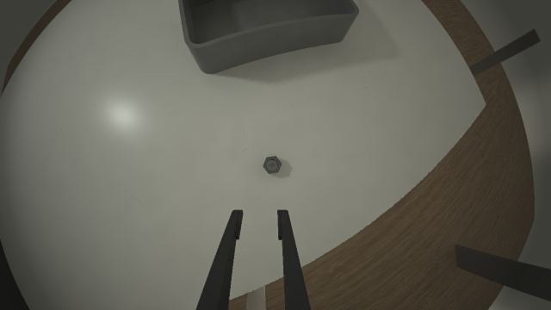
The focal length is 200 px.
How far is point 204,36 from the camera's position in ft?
0.805

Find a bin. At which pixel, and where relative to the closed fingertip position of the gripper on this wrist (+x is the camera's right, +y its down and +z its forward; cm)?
(262, 38), offset (-0.5, -17.7, 6.5)

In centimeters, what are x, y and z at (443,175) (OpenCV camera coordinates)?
(143.5, 17.2, 125.9)

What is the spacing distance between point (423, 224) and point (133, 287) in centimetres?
175.0

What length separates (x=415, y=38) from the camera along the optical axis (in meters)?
0.279

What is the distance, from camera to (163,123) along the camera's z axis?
23.2 cm

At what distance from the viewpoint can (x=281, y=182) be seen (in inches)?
9.24

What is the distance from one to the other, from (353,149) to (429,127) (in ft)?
0.522

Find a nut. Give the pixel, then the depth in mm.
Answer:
(272, 158), 227 mm

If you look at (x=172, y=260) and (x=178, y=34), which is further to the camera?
(x=178, y=34)

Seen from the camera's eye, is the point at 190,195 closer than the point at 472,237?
Yes

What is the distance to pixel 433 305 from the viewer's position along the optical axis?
1.134 meters

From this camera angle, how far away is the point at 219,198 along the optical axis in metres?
0.228

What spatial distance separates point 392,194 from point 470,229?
87.61 inches

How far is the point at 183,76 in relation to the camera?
240mm

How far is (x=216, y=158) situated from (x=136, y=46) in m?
0.248

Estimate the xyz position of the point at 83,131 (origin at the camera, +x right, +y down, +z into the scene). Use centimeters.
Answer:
(-32.4, -4.0, 22.1)

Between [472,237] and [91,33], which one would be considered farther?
[472,237]

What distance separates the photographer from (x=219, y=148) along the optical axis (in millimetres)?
234
